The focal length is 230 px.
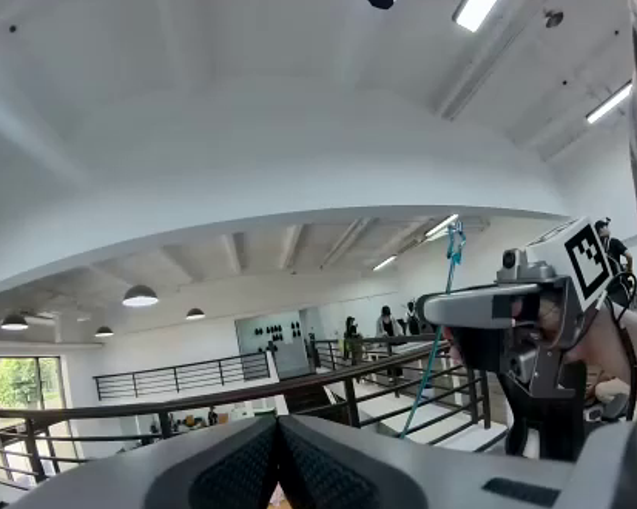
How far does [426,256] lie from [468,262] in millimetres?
1180

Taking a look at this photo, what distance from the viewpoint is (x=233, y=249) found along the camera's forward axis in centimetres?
521.5

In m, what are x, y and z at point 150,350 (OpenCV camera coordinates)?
(-4.903, 2.693, 5.296)

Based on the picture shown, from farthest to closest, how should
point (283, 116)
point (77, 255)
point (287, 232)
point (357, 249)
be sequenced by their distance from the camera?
point (357, 249) → point (287, 232) → point (283, 116) → point (77, 255)

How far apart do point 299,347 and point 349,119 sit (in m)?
6.136

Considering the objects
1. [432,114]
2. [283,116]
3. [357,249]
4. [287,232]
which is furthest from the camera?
[357,249]

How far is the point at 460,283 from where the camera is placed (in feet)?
19.052

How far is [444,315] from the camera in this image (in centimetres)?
19.7

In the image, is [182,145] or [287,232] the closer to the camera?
[182,145]

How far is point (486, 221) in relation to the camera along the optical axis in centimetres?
498.1

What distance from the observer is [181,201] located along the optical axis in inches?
58.94

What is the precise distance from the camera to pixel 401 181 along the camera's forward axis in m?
2.033

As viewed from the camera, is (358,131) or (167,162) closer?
(167,162)

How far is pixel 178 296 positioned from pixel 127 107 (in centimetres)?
544.9

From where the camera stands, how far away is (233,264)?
5.851m

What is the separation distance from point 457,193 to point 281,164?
66.13 inches

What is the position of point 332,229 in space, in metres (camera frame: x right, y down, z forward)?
(0.320, -0.585, 5.424)

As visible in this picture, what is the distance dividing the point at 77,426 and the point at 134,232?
6.703 metres

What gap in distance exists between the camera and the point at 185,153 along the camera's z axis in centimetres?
163.9

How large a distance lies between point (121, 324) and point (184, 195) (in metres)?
6.452

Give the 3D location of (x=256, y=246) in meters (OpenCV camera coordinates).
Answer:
(-1.470, -0.231, 5.504)

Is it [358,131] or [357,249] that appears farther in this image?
[357,249]

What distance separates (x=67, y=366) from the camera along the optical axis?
3422 mm
